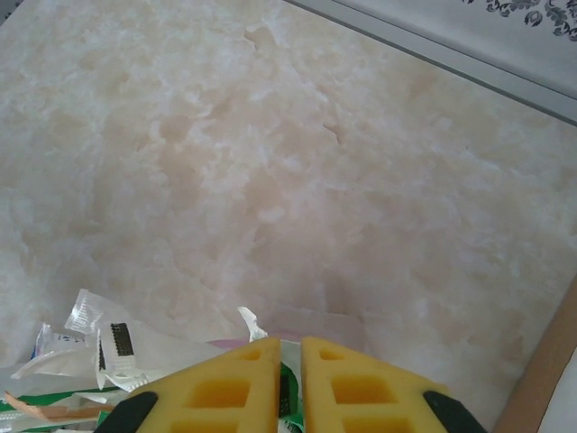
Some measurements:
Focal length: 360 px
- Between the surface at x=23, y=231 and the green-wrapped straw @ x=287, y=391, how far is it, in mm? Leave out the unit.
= 431
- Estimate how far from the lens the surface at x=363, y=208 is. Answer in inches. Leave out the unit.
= 13.0
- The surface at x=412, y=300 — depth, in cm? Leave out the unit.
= 30.0
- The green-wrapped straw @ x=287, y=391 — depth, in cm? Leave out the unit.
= 8.7
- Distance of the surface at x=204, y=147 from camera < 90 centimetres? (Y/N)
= Y
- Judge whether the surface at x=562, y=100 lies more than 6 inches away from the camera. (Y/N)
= Y
